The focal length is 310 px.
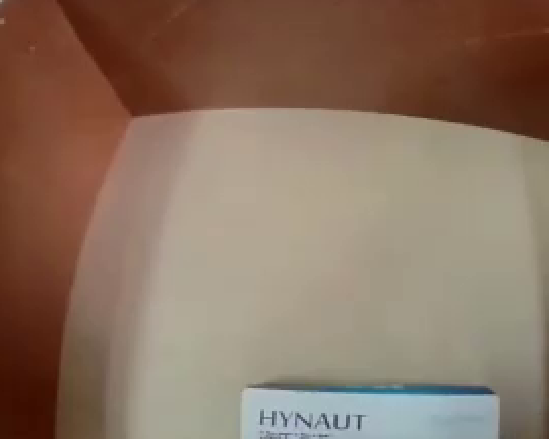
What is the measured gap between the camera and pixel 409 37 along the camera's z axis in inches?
4.53

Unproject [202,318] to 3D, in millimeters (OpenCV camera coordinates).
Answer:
(-30, 38, 122)

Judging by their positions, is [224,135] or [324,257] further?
[224,135]

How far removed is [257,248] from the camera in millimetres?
130

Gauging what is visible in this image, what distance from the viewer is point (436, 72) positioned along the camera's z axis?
12.3cm

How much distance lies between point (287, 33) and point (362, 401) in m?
0.146

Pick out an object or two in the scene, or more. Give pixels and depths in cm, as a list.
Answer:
- open desk drawer [328,251]: 12.2 cm

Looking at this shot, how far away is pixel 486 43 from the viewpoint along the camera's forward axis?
103mm

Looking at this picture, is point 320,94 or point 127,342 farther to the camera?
point 320,94

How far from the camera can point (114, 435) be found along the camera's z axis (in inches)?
4.34

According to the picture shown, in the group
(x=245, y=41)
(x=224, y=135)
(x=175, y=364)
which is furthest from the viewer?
(x=224, y=135)

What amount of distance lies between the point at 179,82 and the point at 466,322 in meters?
0.175

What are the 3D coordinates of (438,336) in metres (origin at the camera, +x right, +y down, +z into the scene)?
(0.058, 0.041, 0.095)

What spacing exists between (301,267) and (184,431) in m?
0.079

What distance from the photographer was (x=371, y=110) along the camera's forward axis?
0.152m

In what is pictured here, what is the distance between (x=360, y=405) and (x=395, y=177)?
96mm

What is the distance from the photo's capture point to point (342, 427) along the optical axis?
82mm

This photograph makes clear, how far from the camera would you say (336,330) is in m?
0.106
